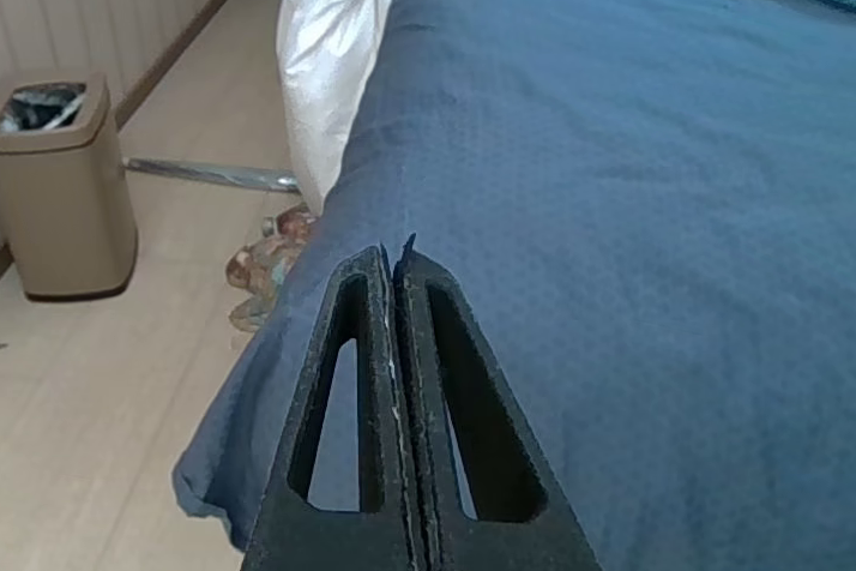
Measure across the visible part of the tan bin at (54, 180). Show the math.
Physical size ≈ 30.9 cm
Opposite edges: (33, 72), (78, 298)
Size in the image = √((78 − 33)² + (298 − 72)²) = 230 px
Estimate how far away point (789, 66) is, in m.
0.460
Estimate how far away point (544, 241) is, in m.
0.339
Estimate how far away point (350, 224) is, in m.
0.359
